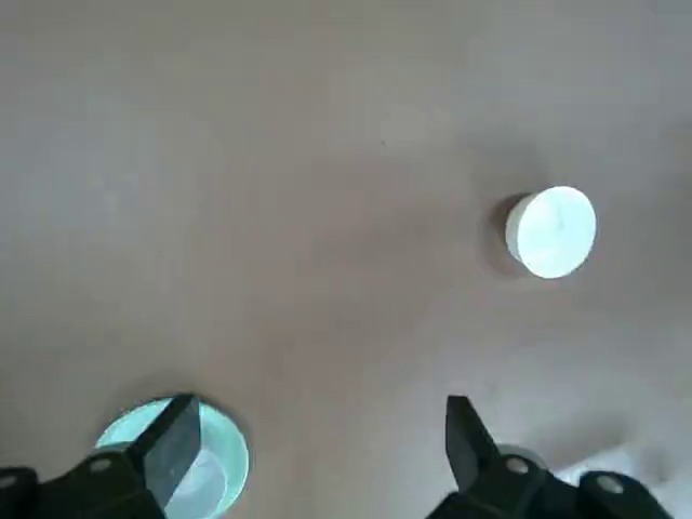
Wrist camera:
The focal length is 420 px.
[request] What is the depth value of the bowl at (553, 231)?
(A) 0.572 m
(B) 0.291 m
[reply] (A)
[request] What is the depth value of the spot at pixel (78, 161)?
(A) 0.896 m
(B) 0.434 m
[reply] (B)
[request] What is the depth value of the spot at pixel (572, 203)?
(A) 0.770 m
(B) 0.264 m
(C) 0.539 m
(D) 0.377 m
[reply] (C)
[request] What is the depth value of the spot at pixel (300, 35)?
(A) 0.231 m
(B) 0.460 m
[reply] (B)
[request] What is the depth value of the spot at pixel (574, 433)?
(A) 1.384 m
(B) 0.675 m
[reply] (B)
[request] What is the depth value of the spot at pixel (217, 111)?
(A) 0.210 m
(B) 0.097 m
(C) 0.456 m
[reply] (C)
